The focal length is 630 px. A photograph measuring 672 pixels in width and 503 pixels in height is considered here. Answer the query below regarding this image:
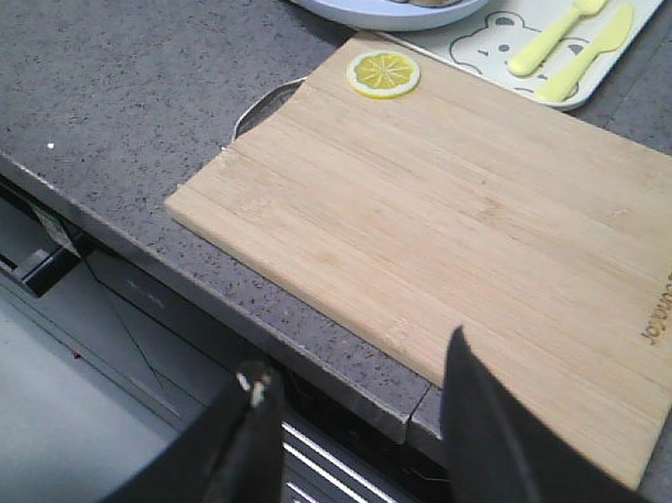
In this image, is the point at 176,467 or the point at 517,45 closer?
the point at 176,467

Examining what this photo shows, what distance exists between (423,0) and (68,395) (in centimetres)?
103.4

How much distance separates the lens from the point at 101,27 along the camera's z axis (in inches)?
22.49

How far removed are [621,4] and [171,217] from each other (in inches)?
17.55

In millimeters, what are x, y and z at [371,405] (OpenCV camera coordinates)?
(21, 88, 363)

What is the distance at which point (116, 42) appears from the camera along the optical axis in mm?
558

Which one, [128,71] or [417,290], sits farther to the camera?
[128,71]

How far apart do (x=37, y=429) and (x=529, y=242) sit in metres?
1.104

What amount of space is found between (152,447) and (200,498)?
1.189 meters

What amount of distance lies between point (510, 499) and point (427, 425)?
279 millimetres

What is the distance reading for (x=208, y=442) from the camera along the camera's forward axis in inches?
3.33

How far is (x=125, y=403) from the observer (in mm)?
1220

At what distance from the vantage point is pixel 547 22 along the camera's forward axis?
0.560 m

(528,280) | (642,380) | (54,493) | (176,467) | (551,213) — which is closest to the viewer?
(176,467)

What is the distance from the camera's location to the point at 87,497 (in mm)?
1133

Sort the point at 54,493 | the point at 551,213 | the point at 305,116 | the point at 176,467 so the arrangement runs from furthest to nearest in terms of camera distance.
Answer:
the point at 54,493 → the point at 305,116 → the point at 551,213 → the point at 176,467

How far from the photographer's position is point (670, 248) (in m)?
0.397

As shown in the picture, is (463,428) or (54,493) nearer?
(463,428)

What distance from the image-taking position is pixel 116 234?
1.441 ft

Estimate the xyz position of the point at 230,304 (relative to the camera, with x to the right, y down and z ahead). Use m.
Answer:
(-0.067, 0.034, 0.400)

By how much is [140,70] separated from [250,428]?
0.503 metres

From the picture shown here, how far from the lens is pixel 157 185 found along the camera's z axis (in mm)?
460

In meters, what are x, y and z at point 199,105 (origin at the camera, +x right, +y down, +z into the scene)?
(-0.111, -0.119, 0.510)
